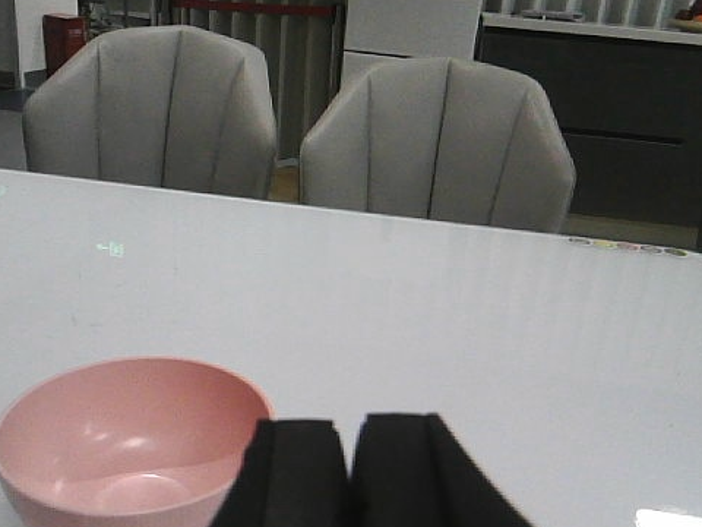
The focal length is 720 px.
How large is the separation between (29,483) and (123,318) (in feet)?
0.80

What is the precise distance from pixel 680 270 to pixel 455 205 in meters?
0.55

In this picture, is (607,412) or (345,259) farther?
(345,259)

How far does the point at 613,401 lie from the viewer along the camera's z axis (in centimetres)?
54.1

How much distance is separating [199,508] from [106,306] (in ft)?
1.10

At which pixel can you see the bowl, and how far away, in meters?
(125,453), 0.402 meters

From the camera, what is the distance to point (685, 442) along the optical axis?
1.639 ft

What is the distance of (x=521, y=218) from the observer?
4.126 ft

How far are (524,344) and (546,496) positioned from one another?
200 millimetres

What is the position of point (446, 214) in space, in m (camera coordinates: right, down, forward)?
(0.178, -0.091, 1.345)

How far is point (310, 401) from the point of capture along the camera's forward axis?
0.50 m

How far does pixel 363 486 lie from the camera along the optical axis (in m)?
0.10

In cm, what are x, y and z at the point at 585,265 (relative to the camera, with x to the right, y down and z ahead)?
(26.1, 0.3, 81.1)

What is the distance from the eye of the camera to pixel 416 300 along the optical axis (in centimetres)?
68.0

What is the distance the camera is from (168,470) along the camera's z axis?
0.40 meters

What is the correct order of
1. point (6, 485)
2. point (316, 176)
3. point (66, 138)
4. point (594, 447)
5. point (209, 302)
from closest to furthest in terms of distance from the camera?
point (6, 485), point (594, 447), point (209, 302), point (316, 176), point (66, 138)

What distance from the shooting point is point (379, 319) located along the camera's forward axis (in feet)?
2.07

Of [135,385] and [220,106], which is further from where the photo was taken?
[220,106]
